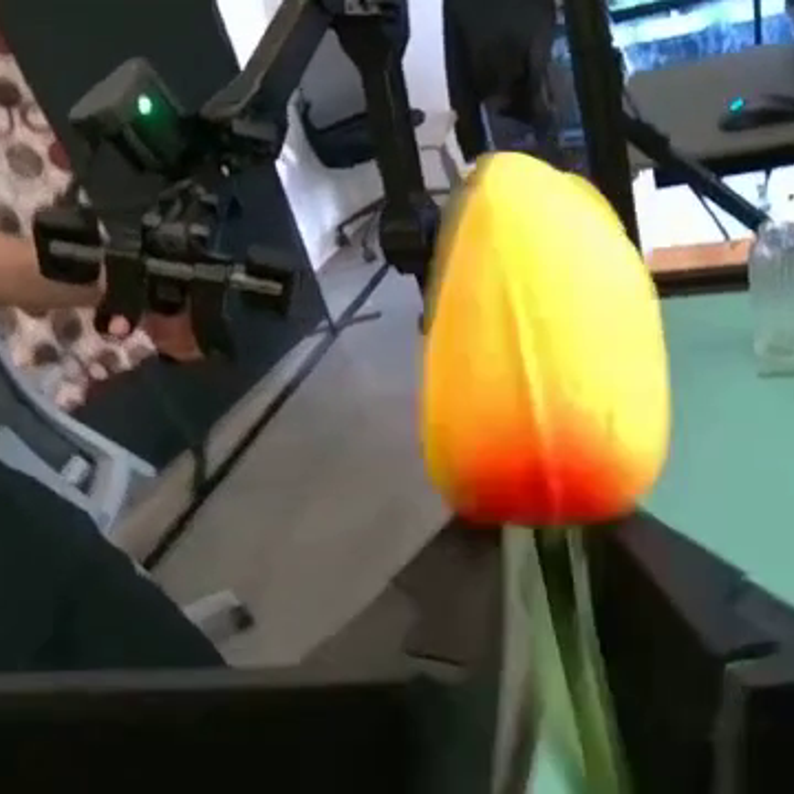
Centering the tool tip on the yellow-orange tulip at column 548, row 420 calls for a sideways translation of 4 mm to the left.
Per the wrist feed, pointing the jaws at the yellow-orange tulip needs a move up.
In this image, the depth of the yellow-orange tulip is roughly 86 mm.
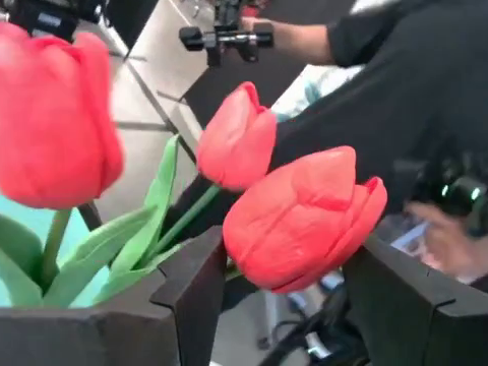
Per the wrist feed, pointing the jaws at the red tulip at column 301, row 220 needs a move up.
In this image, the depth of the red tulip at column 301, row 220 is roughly 84 mm.
